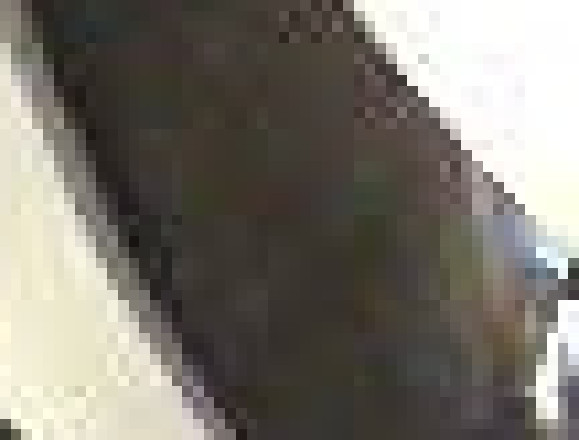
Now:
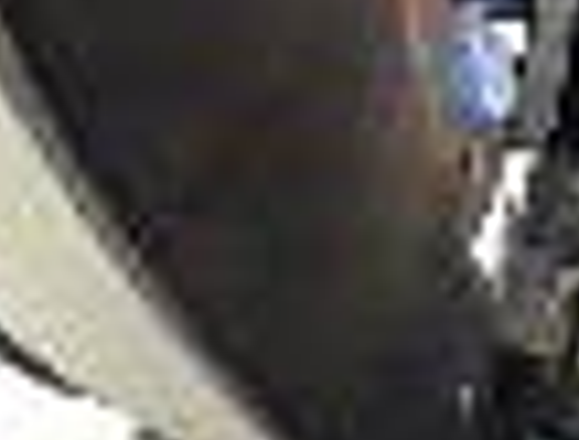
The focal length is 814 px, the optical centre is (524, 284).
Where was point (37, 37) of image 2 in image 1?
[124, 197]
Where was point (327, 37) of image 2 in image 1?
[395, 199]
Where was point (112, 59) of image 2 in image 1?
[194, 219]
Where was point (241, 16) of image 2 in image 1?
[315, 179]
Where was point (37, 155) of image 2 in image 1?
[120, 312]
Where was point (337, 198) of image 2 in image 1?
[406, 356]
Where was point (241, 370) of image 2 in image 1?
out of view
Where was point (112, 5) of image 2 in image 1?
[195, 167]
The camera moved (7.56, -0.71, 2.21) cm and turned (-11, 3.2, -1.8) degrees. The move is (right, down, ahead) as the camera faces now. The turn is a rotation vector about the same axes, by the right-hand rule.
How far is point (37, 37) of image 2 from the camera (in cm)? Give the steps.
In image 1: (124, 197)
Lens distortion: too large to triangulate
Depth by eye ≈ 153.6 cm
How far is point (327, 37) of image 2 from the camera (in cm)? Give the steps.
In image 1: (395, 199)
Lens distortion: too large to triangulate
Depth by eye ≈ 244.5 cm
